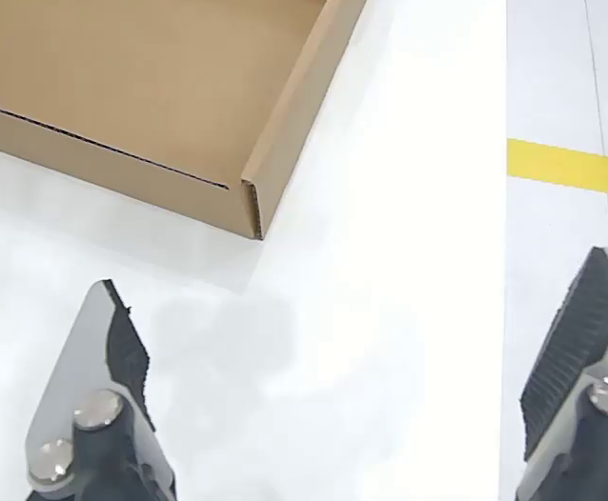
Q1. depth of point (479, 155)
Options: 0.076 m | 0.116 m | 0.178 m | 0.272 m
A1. 0.272 m

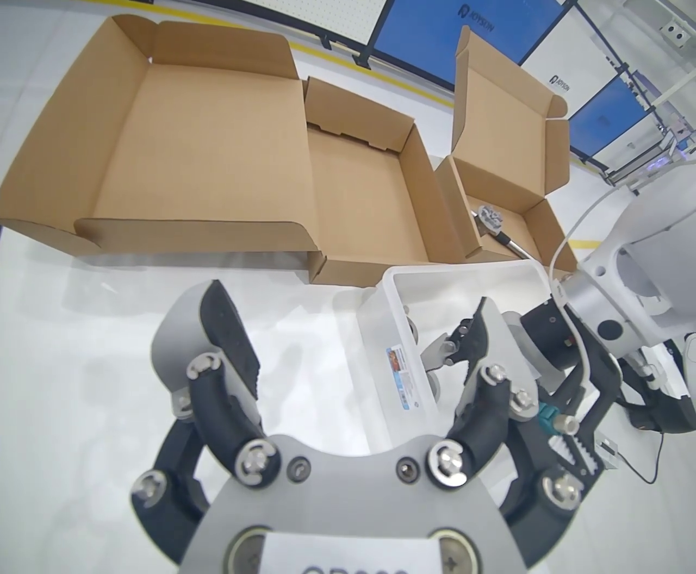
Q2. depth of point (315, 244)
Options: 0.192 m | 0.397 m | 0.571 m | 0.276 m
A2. 0.276 m

